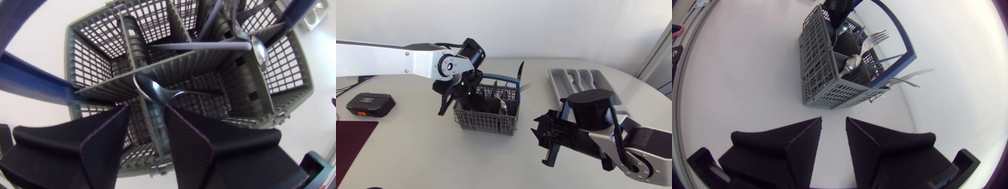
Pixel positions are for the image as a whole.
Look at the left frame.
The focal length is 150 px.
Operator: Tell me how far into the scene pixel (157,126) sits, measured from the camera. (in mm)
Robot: approximately 123 mm
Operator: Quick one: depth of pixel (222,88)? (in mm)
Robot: approximately 204 mm
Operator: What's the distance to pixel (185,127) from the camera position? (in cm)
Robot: approximately 6.9 cm
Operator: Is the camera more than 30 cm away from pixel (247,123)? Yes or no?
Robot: no
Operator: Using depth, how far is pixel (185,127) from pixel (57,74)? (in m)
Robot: approximately 0.285 m
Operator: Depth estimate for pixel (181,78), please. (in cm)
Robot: approximately 18.5 cm
